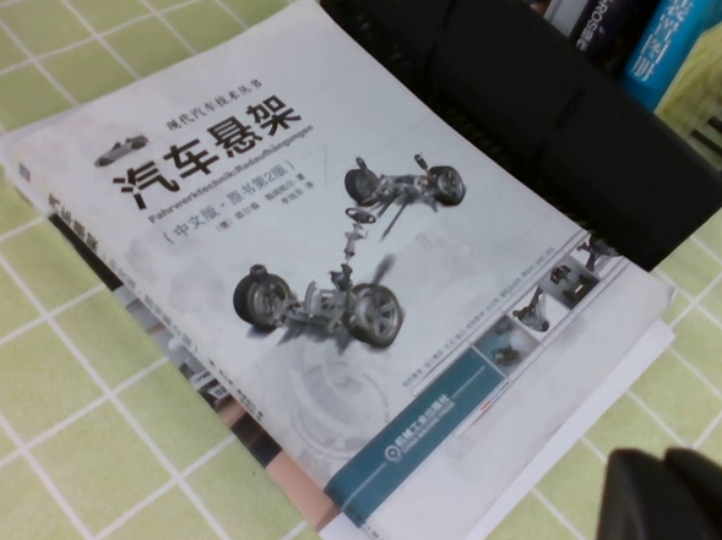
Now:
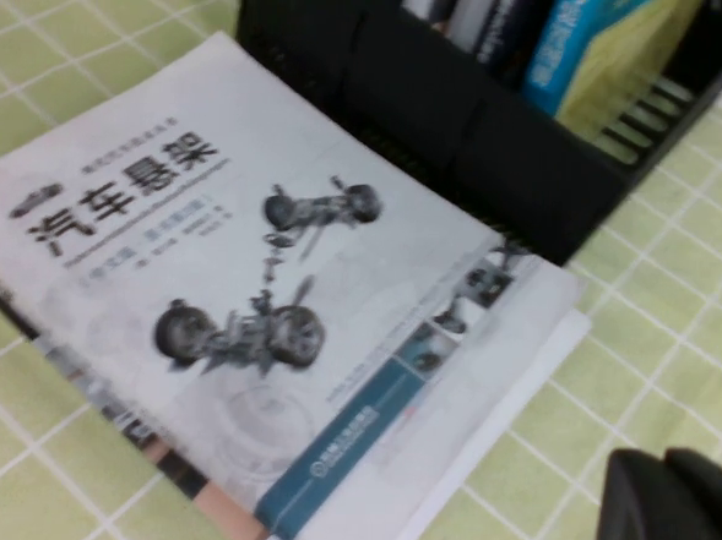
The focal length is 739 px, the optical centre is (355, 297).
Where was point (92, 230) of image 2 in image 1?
[176, 187]
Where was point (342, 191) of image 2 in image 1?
[425, 171]
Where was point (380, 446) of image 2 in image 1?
[455, 436]
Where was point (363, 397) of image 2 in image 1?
[440, 385]
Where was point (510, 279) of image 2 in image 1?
[596, 280]
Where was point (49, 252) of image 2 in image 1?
[134, 204]
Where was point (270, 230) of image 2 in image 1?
[351, 204]
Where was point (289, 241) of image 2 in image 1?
[370, 217]
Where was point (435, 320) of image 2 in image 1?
[516, 314]
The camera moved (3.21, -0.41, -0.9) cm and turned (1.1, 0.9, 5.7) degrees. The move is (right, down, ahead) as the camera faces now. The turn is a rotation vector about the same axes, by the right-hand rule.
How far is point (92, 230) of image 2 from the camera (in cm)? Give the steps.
Same point in image 1: (176, 187)
Lens distortion: small
With the camera's turn undone = (176, 187) rotated by (-1.1, -0.9, -5.7) degrees = (155, 220)
Parallax in x = 155 - 92 = 63 px
Pixels from centre = 155 - 355 = -200 px
Depth = (focal length × move right - pixels from centre × move ahead) / parallax = (739 × 3.21 - (-200) × (-0.9)) / 63 = (2372.19 - 180) / 63 = 2192.19 / 63 = 34.8 cm
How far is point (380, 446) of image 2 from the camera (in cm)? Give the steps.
Same point in image 1: (455, 436)
Lens distortion: small
With the camera's turn undone = (455, 436) rotated by (-1.1, -0.9, -5.7) degrees = (458, 440)
Parallax in x = 458 - 380 = 78 px
Pixels from centre = 458 - 355 = 103 px
Depth = (focal length × move right - pixels from centre × move ahead) / parallax = (739 × 3.21 - 103 × (-0.9)) / 78 = (2372.19 - (-92.7)) / 78 = 2464.89 / 78 = 31.6 cm
